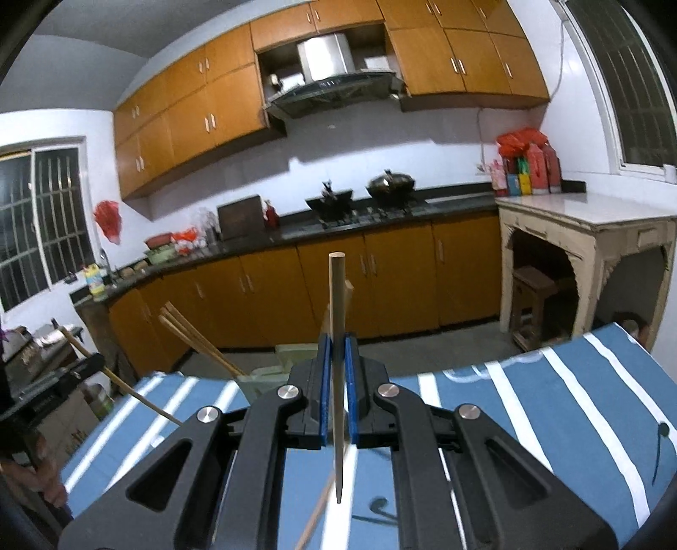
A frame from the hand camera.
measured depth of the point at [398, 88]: 1402 millimetres
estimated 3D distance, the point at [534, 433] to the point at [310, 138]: 2031 millimetres
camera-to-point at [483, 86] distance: 1146 millimetres
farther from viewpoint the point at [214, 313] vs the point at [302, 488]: The point at [214, 313]
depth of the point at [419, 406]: 68 millimetres
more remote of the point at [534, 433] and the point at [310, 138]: The point at [310, 138]
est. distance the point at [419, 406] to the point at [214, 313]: 1884 millimetres
